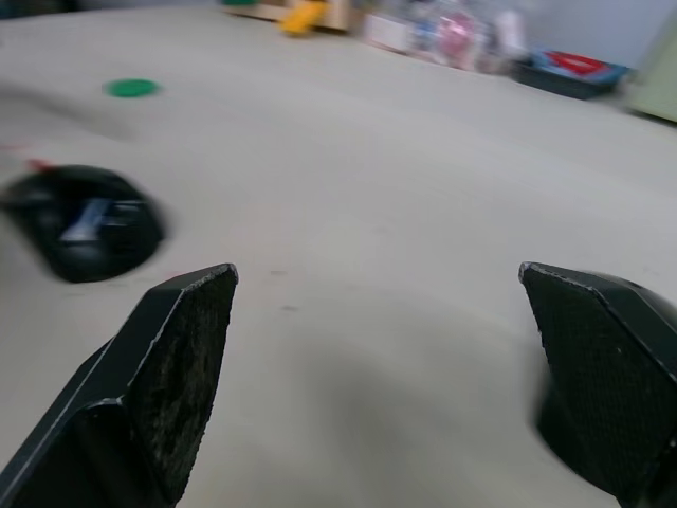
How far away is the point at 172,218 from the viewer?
24.5 cm

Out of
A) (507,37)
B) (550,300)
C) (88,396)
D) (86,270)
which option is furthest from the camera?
(507,37)

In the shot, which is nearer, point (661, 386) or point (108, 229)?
point (661, 386)

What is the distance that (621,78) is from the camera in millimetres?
522

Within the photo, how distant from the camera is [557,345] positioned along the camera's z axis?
83mm

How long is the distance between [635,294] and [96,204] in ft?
0.753

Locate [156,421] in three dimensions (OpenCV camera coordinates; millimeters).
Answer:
(-27, 25, 61)

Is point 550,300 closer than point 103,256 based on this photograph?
Yes

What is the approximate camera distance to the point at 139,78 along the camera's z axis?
45.5 centimetres

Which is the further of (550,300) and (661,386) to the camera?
(550,300)

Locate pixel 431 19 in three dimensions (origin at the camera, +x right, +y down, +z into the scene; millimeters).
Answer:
(142, -345, 605)

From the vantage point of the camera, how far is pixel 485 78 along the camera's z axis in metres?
0.531

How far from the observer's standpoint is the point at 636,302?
68mm

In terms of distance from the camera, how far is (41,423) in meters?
0.055

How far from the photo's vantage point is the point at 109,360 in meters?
0.060

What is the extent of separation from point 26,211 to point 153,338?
20.8 cm

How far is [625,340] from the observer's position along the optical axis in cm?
6.4

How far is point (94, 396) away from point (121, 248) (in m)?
0.171

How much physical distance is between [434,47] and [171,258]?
1.814ft

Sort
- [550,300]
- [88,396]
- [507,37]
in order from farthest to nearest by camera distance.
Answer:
[507,37]
[550,300]
[88,396]

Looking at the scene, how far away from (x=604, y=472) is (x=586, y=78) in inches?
23.01

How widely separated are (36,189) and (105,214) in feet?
0.151

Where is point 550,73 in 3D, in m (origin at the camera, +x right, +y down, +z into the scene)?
(0.283, -0.236, 0.535)
